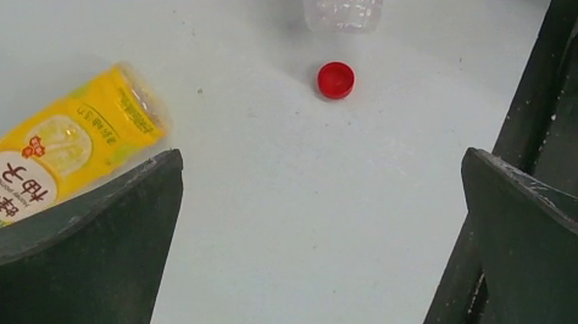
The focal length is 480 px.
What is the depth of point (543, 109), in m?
0.423
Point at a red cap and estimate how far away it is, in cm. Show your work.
Position in the image: (337, 76)
Opposite edges: (317, 81), (354, 81)
Apparent size = 354 - 317 = 37 px
Physical size ≈ 3.2 cm
Distance from the camera = focal length · physical size / apparent size = 480 · 3.2 / 37 = 41.5 cm
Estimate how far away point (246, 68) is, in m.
0.424
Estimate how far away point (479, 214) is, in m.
0.134
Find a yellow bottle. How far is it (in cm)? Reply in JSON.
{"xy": [78, 141], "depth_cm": 33.3}
